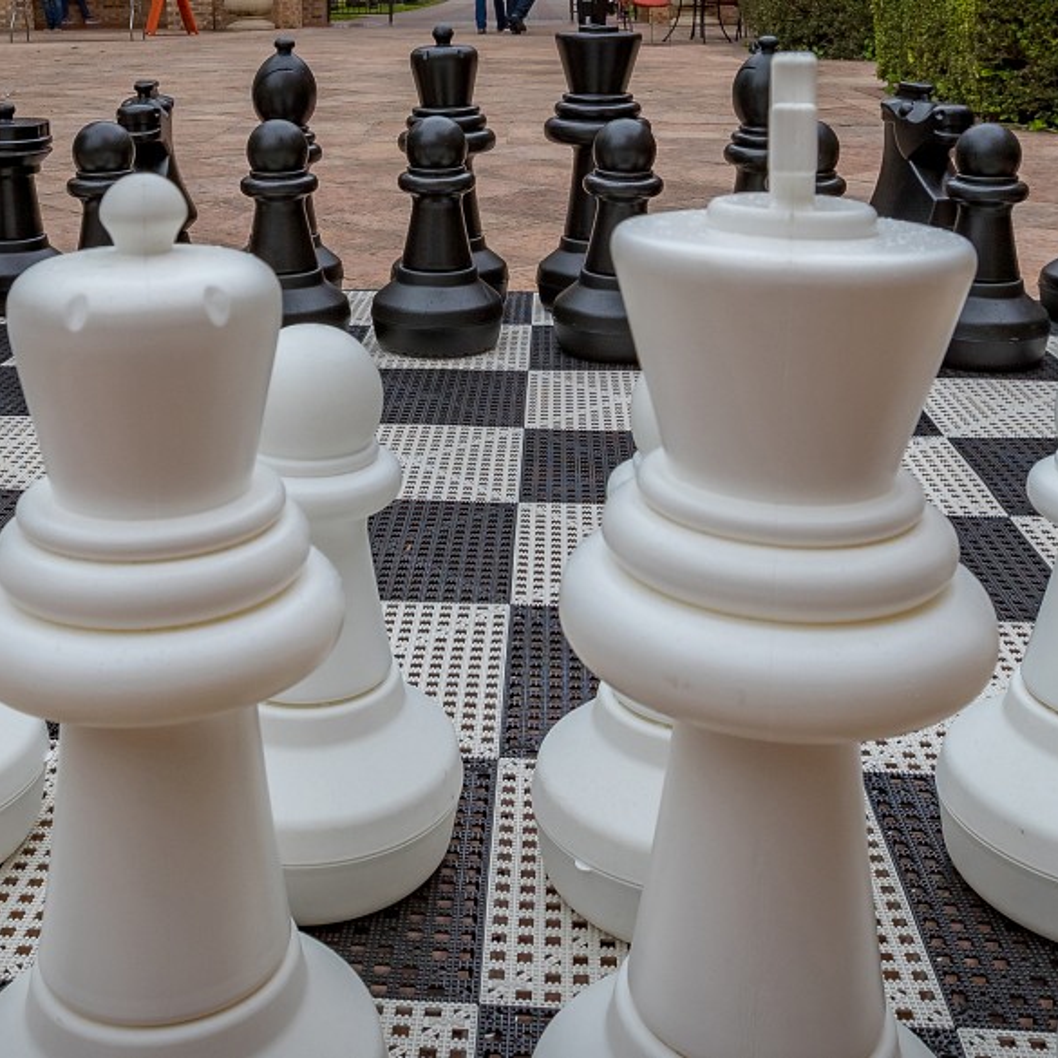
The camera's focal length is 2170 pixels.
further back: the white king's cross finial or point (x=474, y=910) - Point (x=474, y=910).
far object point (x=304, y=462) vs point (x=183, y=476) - Point (x=304, y=462).
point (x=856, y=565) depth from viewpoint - 109 cm.
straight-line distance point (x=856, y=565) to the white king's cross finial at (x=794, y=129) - 22 cm.
